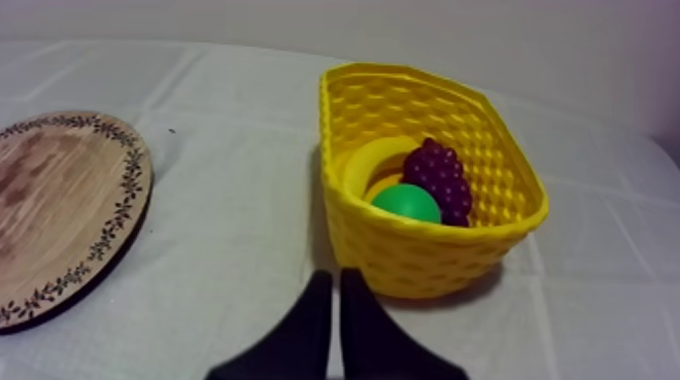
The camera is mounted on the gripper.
**Compared with the spot at pixel <218, 168>, is the spot at pixel <481, 318> farther from the camera?**
no

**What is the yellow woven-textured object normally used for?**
It is normally used for holding or carrying items.

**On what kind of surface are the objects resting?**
The objects are resting on a table covered with a pale cloth.

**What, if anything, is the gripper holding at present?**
The gripper is not holding anything.

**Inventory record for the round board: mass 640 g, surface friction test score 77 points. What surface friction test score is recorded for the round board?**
The recorded surface friction test score for the round board is 77 points.

**How much distance separates the camera from the banana @ <371, 161>?**
39.0 centimeters

**Is the basket @ <407, 255> nearer than 35 centimeters to the camera or not?**
yes

